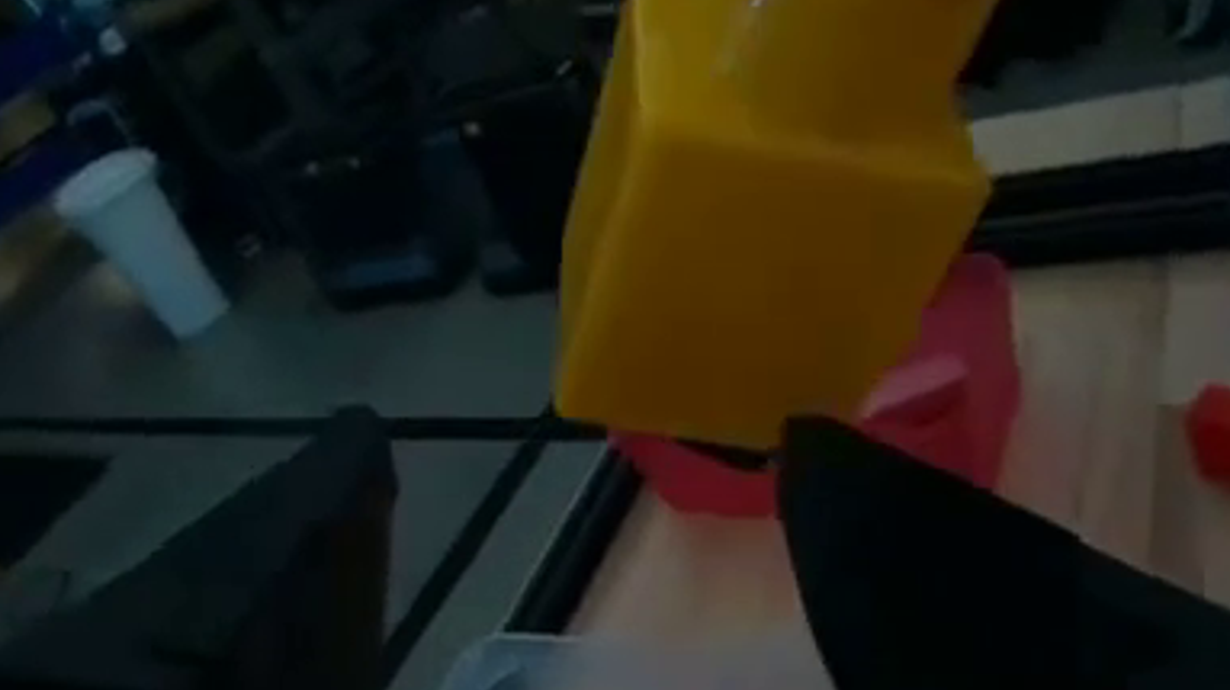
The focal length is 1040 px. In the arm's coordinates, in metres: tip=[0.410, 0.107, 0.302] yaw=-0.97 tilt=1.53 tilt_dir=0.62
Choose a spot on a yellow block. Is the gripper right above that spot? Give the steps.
Yellow block: at (772, 149)
Going straight down, the gripper lands at: (614, 466)
Error right in the picture ≈ 0.025 m
Error up in the picture ≈ -0.011 m (as if seen from straight overhead; perspective puts the point's pixel above the landing spot)
Picture right, in the arm's axes = (cos(yaw), sin(yaw)) = (cos(-0.97), sin(-0.97)) = (0.565, -0.825)
Picture up, in the arm's axes = (-sin(yaw), cos(yaw)) = (0.825, 0.565)
Move = error right · picture right + error up · picture up = 0.025 · (0.565, -0.825) + (-0.011) · (0.825, 0.565) = (0.005, -0.027) m
New position = tip + move = (0.410, 0.107) + (0.005, -0.027) = (0.415, 0.080) m
Length of the move = √(0.005² + (-0.027)²) = 0.027 m
Lined up (within 0.02 m)? 0.027 ≥ 0.02, so no
